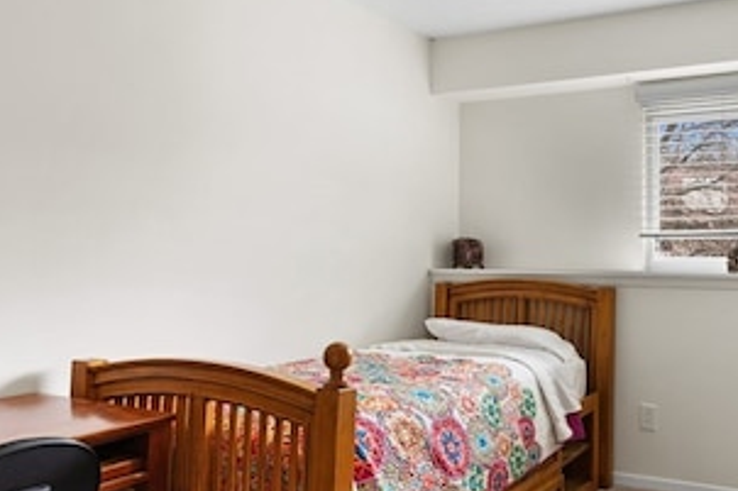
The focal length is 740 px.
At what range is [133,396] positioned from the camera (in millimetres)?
2410

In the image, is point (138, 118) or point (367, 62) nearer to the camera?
point (138, 118)

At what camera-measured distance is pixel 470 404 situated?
8.39ft

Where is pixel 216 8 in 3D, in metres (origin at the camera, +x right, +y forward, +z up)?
(-0.55, 3.01, 0.90)

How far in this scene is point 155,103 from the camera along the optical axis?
2828 mm

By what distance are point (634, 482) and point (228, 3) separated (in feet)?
9.28

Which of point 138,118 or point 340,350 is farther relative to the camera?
point 138,118

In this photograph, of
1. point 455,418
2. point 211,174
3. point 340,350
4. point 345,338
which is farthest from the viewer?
point 345,338

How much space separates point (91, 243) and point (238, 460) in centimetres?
93

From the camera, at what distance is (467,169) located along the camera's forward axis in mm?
4308

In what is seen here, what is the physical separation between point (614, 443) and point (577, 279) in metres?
0.84

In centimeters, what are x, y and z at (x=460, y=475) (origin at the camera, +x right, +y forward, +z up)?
(30, 237, -74)

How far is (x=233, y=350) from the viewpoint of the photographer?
3078 millimetres

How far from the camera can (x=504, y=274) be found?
3.86 m

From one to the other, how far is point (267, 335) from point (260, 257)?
1.07ft

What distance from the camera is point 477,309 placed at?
3.92m

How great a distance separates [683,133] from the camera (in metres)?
3.59

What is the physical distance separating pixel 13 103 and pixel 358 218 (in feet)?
5.15

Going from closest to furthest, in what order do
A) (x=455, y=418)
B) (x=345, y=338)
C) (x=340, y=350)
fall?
(x=340, y=350), (x=455, y=418), (x=345, y=338)

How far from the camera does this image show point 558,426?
2.99 meters

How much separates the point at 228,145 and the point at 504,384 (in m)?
1.42

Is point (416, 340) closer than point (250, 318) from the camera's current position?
No

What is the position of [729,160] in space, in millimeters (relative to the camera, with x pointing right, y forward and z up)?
(1802, 3434, 432)
